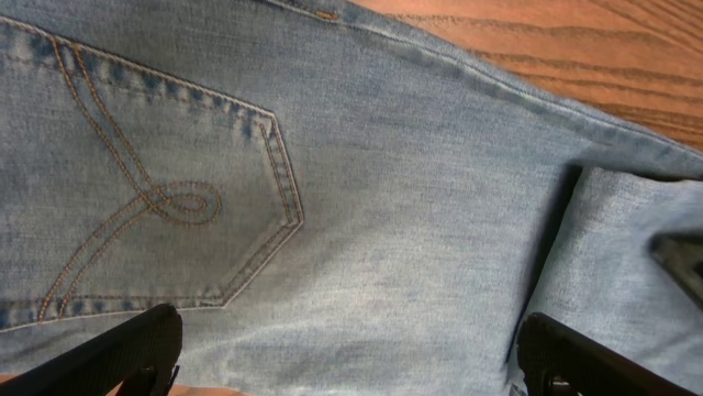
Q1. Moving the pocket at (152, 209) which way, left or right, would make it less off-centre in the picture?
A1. right

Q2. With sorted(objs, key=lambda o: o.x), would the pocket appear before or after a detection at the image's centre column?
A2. before

